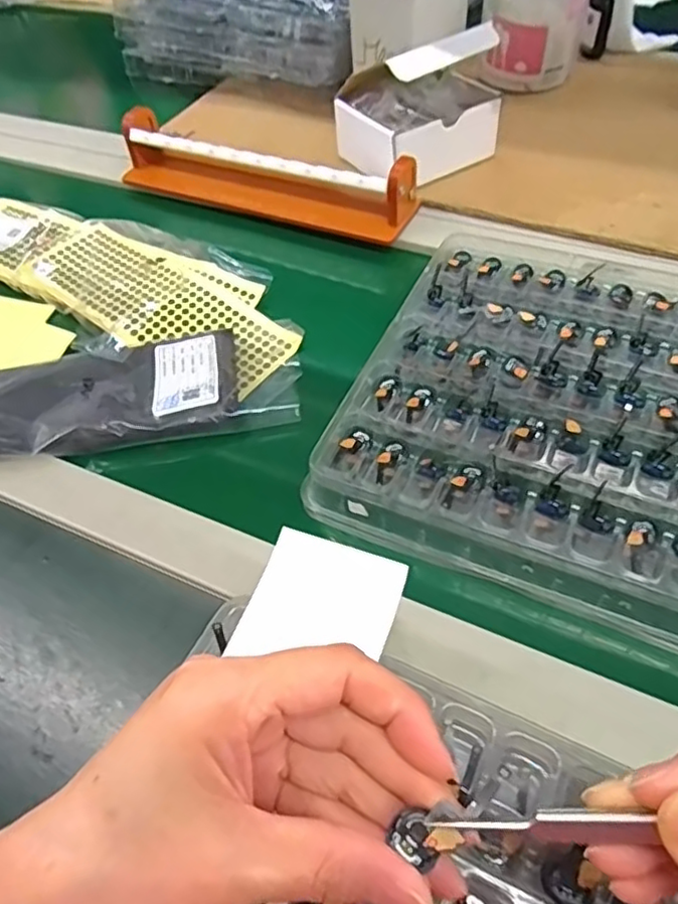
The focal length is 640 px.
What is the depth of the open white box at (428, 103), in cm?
57.9
